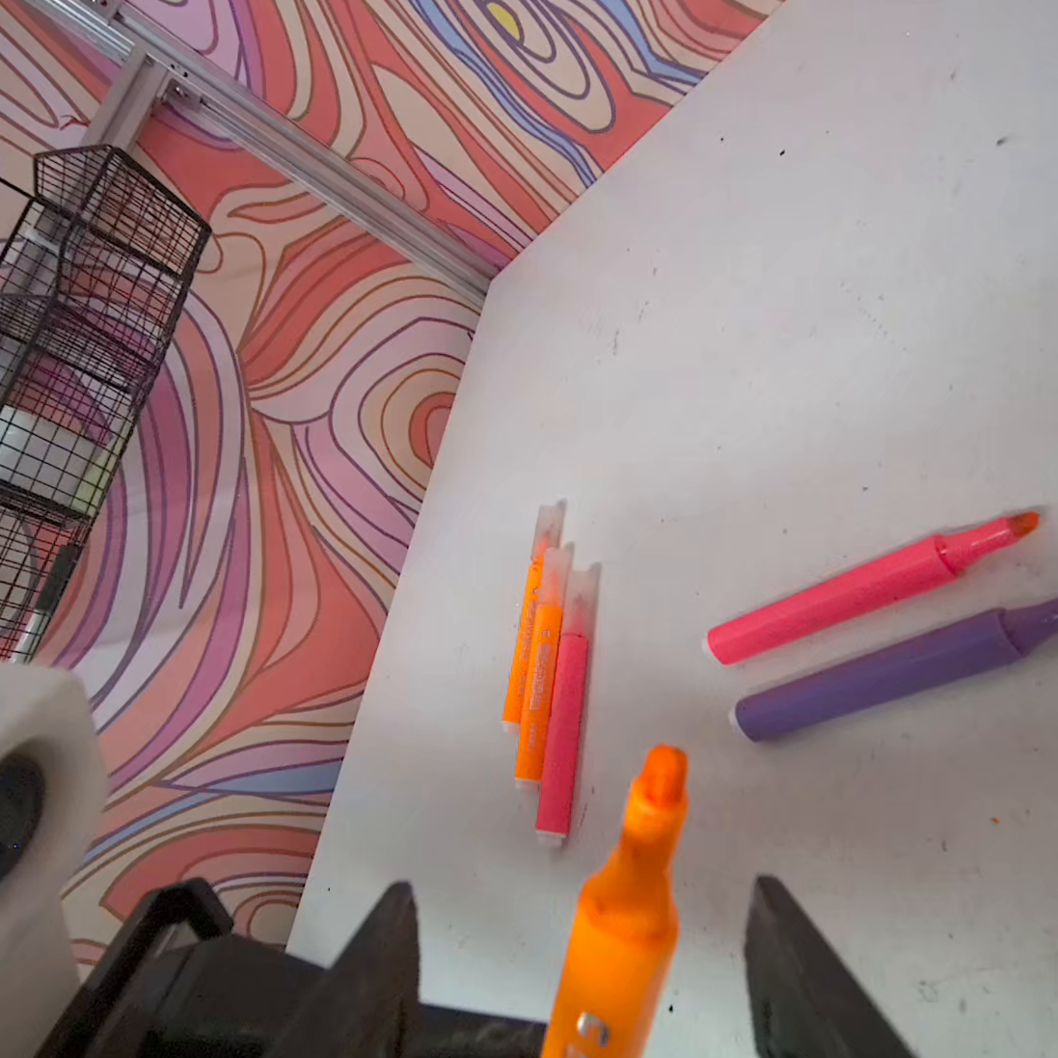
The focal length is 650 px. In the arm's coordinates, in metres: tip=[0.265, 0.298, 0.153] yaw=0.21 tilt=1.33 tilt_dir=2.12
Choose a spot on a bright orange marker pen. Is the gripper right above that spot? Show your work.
Bright orange marker pen: at (617, 1026)
Spot straight below the gripper: (582, 917)
Offset right in the image ≈ -0.004 m
Offset up in the image ≈ -0.013 m
Image right, in the arm's axes = (cos(yaw), sin(yaw)) = (cos(0.21), sin(0.21)) = (0.978, 0.208)
Image up, in the arm's axes = (-sin(yaw), cos(yaw)) = (-0.208, 0.978)
Move = offset right · image right + offset up · image up = -0.004 · (0.978, 0.208) + (-0.013) · (-0.208, 0.978) = (-0.001, -0.014) m
Goal = tip + move = (0.265, 0.298) + (-0.001, -0.014) = (0.264, 0.284) m
Length of the move = √((-0.001)² + (-0.014)²) = 0.014 m
Lined up (within 0.02 m)? 0.014 < 0.02, so yes
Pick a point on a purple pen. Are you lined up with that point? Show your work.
Purple pen: at (996, 637)
Spot straight below the gripper: (582, 917)
Offset right in the image ≈ 0.034 m
Offset up in the image ≈ 0.073 m
Image right, in the arm's axes = (cos(yaw), sin(yaw)) = (cos(0.21), sin(0.21)) = (0.978, 0.208)
Image up, in the arm's axes = (-sin(yaw), cos(yaw)) = (-0.208, 0.978)
Move = offset right · image right + offset up · image up = 0.034 · (0.978, 0.208) + 0.073 · (-0.208, 0.978) = (0.018, 0.078) m
Goal = tip + move = (0.265, 0.298) + (0.018, 0.078) = (0.283, 0.376) m
Length of the move = √(0.018² + 0.078²) = 0.080 m
Lined up (within 0.02 m)? 0.080 ≥ 0.02, so no
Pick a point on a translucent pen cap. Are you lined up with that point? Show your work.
Translucent pen cap: at (584, 584)
Spot straight below the gripper: (582, 917)
Offset right in the image ≈ -0.151 m
Offset up in the image ≈ 0.198 m
Image right, in the arm's axes = (cos(yaw), sin(yaw)) = (cos(0.21), sin(0.21)) = (0.978, 0.208)
Image up, in the arm's axes = (-sin(yaw), cos(yaw)) = (-0.208, 0.978)
Move = offset right · image right + offset up · image up = -0.151 · (0.978, 0.208) + 0.198 · (-0.208, 0.978) = (-0.189, 0.162) m
Goal = tip + move = (0.265, 0.298) + (-0.189, 0.162) = (0.076, 0.460) m
Length of the move = √((-0.189)² + 0.162²) = 0.249 m
Lined up (within 0.02 m)? 0.249 ≥ 0.02, so no
